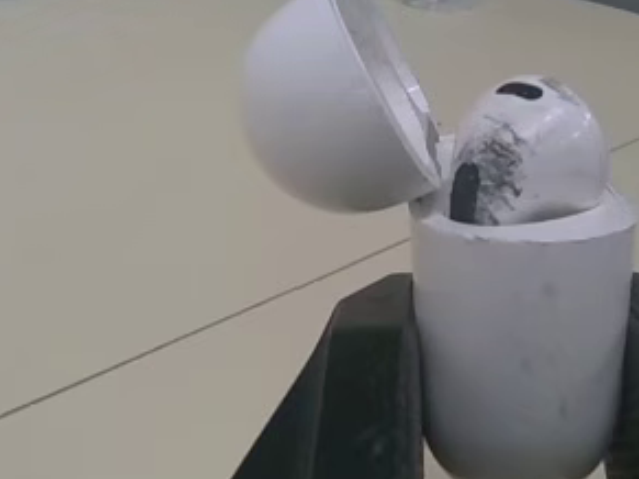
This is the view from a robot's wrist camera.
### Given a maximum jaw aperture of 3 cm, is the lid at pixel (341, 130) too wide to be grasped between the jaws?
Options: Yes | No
No

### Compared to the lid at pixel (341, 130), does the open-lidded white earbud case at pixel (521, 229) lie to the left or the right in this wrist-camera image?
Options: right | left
right

